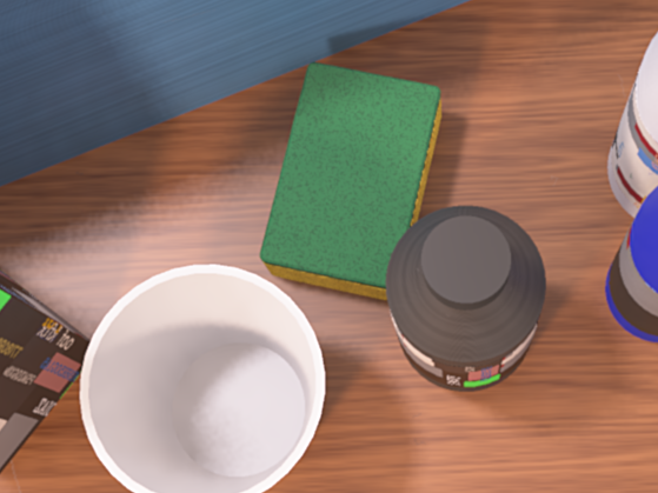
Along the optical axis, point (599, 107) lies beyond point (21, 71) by 7.5 cm.
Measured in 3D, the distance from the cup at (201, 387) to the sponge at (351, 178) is 11.0 cm.
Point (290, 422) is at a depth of 54.9 cm.
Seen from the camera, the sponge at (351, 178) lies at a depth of 54.3 cm.
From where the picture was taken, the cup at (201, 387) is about 55.7 cm away.
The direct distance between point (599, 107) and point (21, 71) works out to 24.7 cm.
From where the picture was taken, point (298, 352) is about 51.5 cm away.
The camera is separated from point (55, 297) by 57.6 cm.
